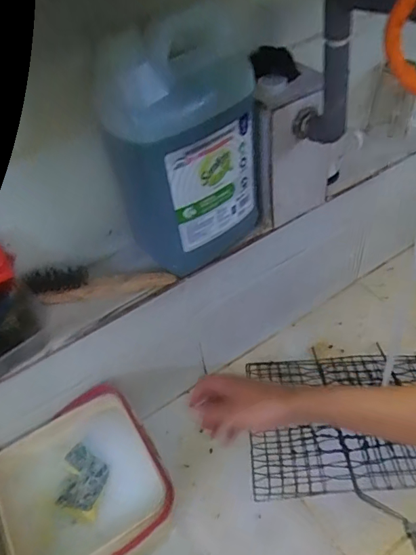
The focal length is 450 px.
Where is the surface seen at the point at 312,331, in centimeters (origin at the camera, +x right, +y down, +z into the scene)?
(20.8, 10.6, 88.0)

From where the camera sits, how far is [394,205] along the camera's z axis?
848 mm

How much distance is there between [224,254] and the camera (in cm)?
65.8

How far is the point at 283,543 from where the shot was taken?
67.2 cm

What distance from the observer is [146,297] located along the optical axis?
0.632 metres

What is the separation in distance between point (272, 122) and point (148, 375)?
0.450 metres

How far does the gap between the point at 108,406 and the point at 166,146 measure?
1.327 feet

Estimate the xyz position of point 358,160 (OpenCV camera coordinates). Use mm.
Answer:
(252, -196, 743)

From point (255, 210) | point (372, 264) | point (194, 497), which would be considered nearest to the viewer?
point (255, 210)

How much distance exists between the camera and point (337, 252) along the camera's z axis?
87.7 cm

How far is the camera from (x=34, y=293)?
0.611 m

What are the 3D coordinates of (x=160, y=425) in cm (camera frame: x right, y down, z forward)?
(-8.5, 26.4, 79.7)

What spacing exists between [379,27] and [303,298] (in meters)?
0.522

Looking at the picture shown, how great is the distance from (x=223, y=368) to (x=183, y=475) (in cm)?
20.2

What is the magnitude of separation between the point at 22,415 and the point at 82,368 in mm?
98

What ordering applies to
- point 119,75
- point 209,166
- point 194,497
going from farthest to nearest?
point 194,497, point 209,166, point 119,75

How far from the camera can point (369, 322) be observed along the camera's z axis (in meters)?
0.891

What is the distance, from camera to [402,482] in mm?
581

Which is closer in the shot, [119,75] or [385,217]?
[119,75]

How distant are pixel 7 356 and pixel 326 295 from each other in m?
0.637

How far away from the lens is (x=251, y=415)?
482 millimetres

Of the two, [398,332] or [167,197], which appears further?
[398,332]

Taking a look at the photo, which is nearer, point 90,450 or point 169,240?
point 169,240
